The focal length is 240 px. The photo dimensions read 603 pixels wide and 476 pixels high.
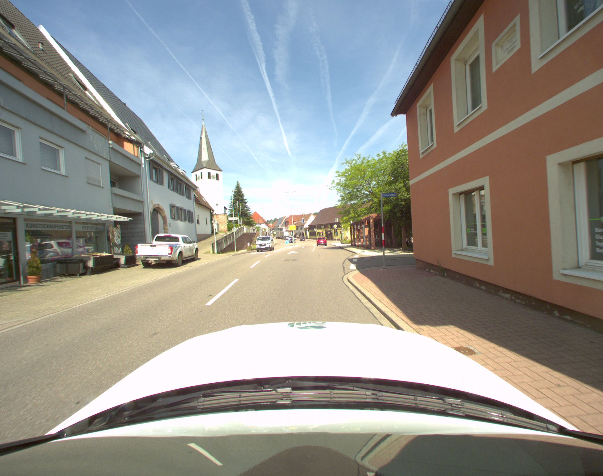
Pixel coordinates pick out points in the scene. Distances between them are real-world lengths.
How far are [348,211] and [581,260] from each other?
22245 millimetres

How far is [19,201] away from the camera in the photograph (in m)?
8.32

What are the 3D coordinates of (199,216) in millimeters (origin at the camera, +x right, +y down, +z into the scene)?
(-14168, -2987, 33021)

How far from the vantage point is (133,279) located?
31.3 feet

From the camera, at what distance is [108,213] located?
13260 millimetres

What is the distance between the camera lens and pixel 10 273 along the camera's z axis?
936 centimetres

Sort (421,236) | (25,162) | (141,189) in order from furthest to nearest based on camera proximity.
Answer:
(141,189), (25,162), (421,236)

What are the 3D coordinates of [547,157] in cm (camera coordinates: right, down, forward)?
(346, -111, 327)

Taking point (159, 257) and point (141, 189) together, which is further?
point (141, 189)

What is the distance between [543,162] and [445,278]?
3695 millimetres

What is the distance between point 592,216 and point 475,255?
226cm

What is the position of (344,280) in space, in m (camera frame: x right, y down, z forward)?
(1.33, 1.30, 7.33)

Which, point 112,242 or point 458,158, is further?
point 112,242

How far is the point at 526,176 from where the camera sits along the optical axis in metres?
3.83

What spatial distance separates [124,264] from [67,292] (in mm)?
5483

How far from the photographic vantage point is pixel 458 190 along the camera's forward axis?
556 centimetres

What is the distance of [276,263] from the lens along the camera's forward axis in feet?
39.6

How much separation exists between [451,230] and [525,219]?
2.63 metres

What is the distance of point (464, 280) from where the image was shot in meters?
5.69

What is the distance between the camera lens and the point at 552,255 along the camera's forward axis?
380 centimetres

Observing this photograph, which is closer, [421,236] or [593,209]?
[593,209]

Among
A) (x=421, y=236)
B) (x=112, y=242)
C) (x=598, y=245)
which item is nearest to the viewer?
(x=598, y=245)

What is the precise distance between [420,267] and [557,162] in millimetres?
5662
